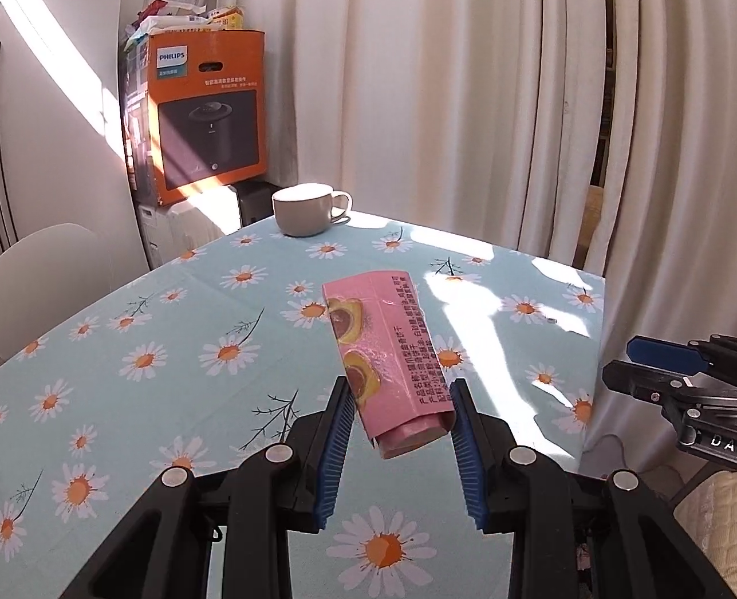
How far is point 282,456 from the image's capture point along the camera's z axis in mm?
77

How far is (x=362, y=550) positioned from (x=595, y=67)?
88.9 centimetres

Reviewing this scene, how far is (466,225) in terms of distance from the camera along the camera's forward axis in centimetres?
90.4

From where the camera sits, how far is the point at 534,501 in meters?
0.058

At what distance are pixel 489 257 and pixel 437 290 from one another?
134mm

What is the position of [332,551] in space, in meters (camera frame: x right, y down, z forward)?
(-0.025, 0.148, 0.168)

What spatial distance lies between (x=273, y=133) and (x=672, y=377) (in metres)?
1.362

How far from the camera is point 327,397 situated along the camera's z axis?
10.95 inches

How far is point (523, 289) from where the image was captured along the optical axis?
0.418 metres

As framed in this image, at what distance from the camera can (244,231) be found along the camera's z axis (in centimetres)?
60.6

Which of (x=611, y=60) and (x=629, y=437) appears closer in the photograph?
(x=611, y=60)

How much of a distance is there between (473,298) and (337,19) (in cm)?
95.6

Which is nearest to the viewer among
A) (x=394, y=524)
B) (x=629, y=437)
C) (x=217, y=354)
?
(x=394, y=524)

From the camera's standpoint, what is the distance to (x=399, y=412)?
96 millimetres

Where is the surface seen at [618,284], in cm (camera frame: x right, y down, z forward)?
(57.2, -3.6, 66.3)

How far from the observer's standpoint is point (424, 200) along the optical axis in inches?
36.82

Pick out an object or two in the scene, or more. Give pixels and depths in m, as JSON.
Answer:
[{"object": "pink wrapper", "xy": [389, 351], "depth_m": 0.107}, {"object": "orange box", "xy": [203, 113], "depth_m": 0.885}, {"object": "daisy tablecloth", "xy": [141, 385], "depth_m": 0.282}]

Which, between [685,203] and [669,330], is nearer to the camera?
[685,203]
